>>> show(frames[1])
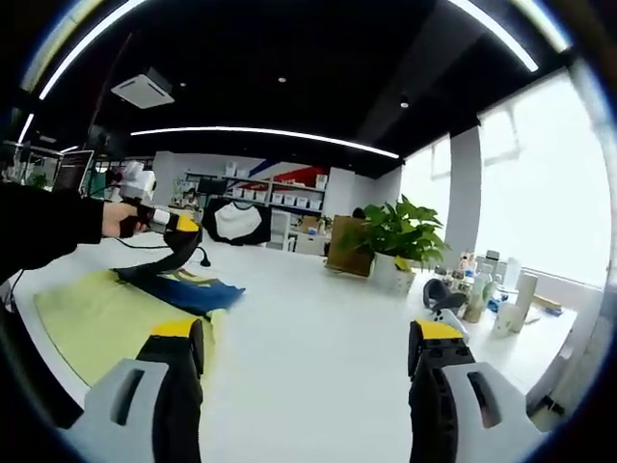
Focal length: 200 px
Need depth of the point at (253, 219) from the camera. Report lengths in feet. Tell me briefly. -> About 4 feet.
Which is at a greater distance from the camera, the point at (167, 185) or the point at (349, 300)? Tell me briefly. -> It's the point at (167, 185).
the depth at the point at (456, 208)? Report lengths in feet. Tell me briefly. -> The point at (456, 208) sits about 7 feet away.
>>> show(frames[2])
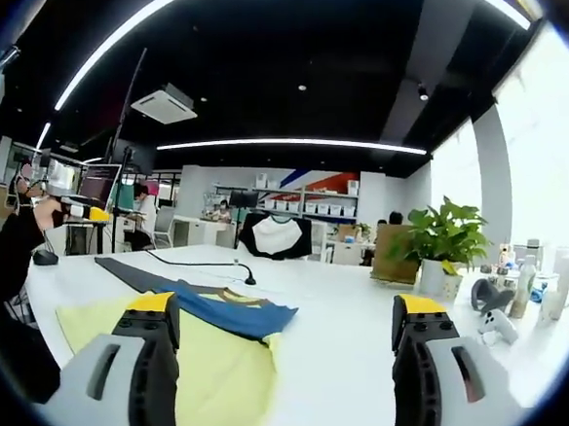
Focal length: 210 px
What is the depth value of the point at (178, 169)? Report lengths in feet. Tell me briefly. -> I'd say 20 feet.
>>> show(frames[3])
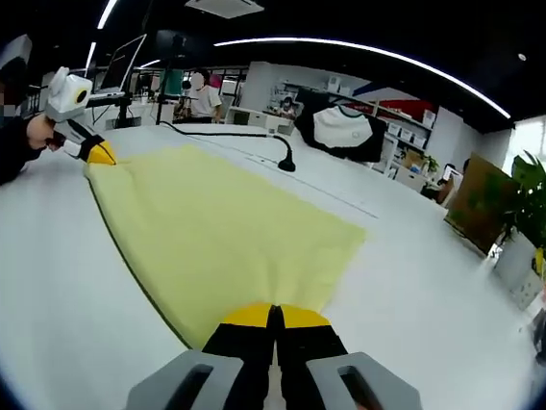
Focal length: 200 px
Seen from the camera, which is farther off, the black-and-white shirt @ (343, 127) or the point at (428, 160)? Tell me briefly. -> The point at (428, 160) is farther.
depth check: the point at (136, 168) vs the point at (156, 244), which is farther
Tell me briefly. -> The point at (136, 168) is the farther one.
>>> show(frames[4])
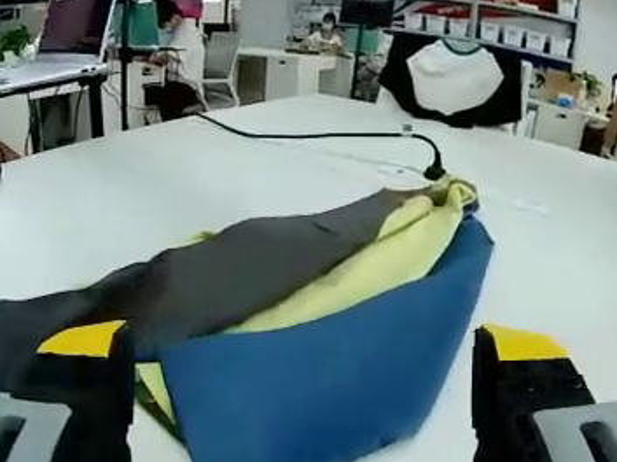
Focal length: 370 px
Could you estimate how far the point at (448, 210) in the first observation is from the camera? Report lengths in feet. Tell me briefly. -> Roughly 8 feet from the viewpoint.
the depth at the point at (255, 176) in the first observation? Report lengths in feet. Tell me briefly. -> Around 18 feet.
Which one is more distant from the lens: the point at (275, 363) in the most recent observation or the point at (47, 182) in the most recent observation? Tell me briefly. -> Probably the point at (47, 182) in the most recent observation.
